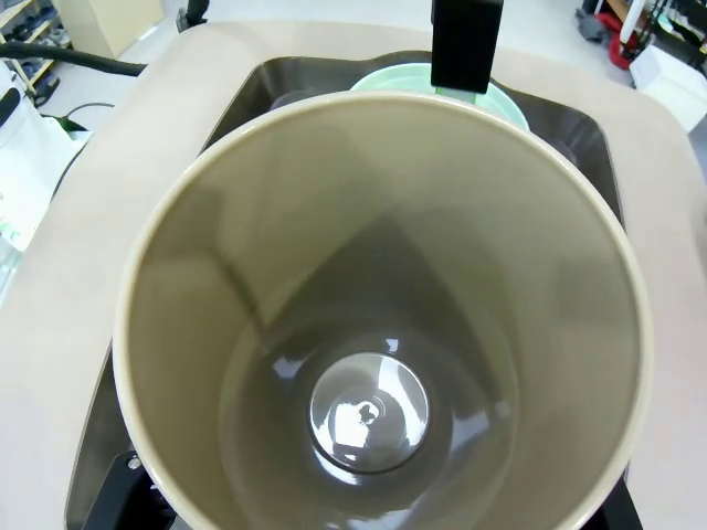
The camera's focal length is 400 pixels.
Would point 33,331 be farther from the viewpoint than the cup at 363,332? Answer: yes
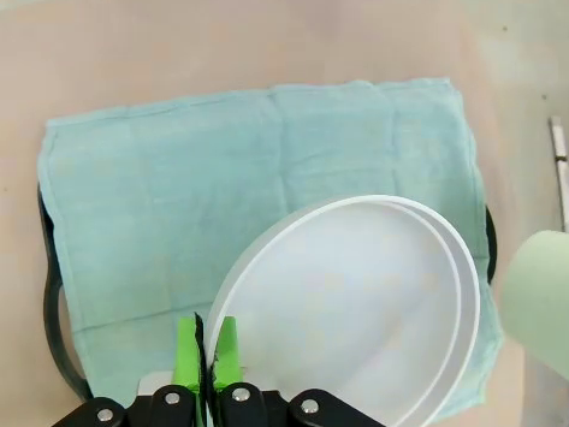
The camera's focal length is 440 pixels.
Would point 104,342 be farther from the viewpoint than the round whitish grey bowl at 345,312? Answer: yes
